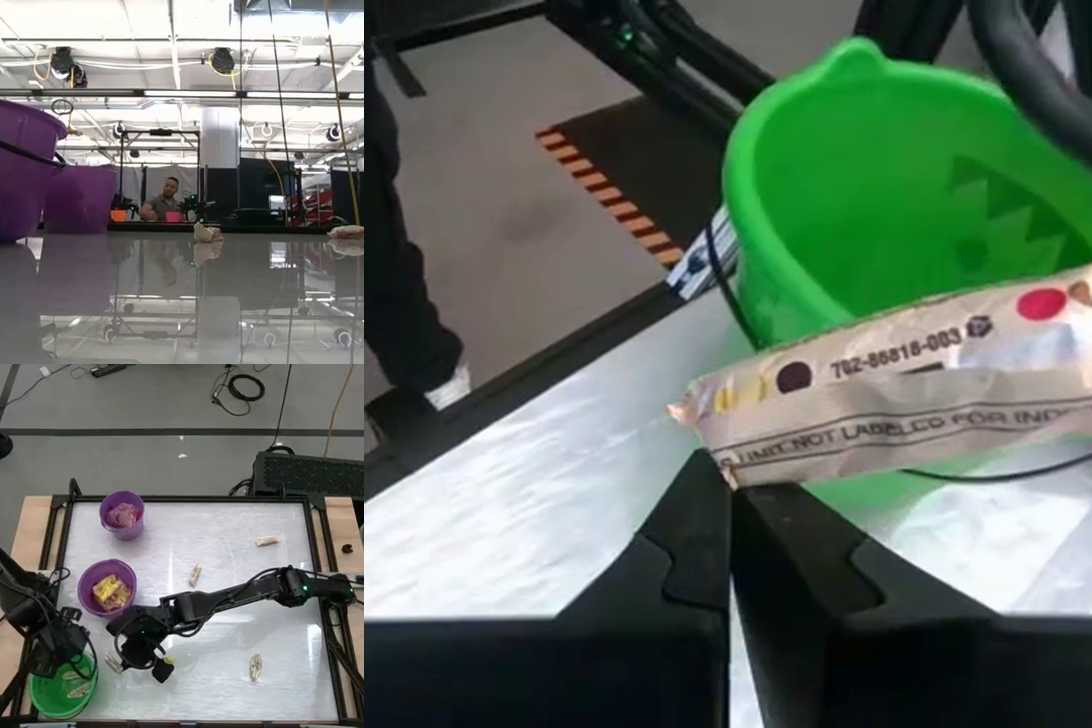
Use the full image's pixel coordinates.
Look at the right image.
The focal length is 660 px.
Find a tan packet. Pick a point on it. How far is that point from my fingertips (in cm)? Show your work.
Where the fingertips would meet: at (729, 479), depth ≈ 10.9 cm
Tan packet: at (966, 374), depth ≈ 8.5 cm
Forward = object depth - fingertip depth = 8.5 - 10.9 = -2.4 cm
Right of the fingertips ≈ 2.8 cm
Down from the fingertips ≈ -1.8 cm
Distance = √(forward² + right² + down²) = √((-2.4)² + 2.8² + (-1.8)²) = 4.1 cm
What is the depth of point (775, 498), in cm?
8.8
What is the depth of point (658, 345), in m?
0.34
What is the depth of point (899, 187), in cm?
29.0
